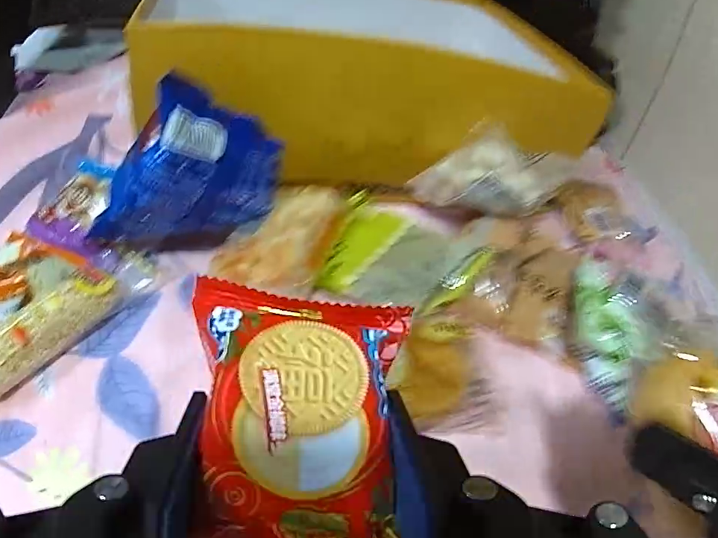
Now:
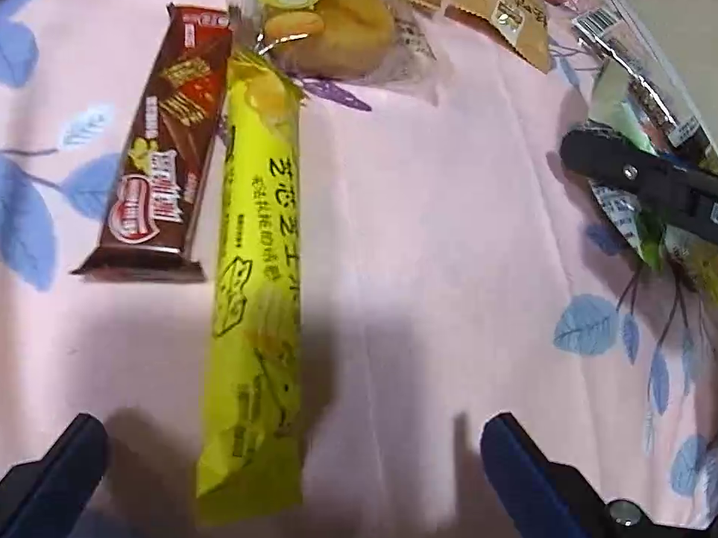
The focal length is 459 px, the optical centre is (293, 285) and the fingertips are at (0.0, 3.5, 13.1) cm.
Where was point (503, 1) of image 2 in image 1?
[550, 313]
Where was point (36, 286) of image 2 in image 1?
out of view
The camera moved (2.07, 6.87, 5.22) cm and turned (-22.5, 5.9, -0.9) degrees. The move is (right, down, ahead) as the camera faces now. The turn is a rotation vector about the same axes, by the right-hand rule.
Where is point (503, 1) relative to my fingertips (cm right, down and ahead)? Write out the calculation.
Match in image 1: (550, 313)
Lens distortion: too large to triangulate
Depth ≈ 20.1 cm
Right of the camera ≈ 11.8 cm
Down from the camera ≈ -15.9 cm
Offset = (right, down, depth) − fingertips = (11.8, -15.9, 20.1) − (0.0, 3.5, 13.1) = (11.8, -19.4, 7.0) cm
Between the fingers? no
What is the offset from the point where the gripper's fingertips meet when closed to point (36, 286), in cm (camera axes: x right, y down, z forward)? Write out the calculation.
Match in image 1: out of view, so can't triangulate
Depth ≈ 12.2 cm
Right of the camera ≈ -7.7 cm
Down from the camera ≈ 0.0 cm
Offset = (right, down, depth) − fingertips = (-7.7, 0.0, 12.2) − (0.0, 3.5, 13.1) = (-7.7, -3.5, -0.9) cm
Between the fingers? no
